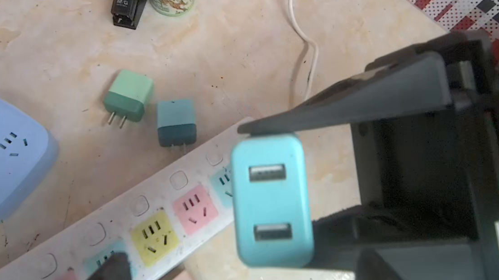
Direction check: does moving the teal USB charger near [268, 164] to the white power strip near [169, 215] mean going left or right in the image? Left
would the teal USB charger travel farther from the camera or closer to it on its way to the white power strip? Farther
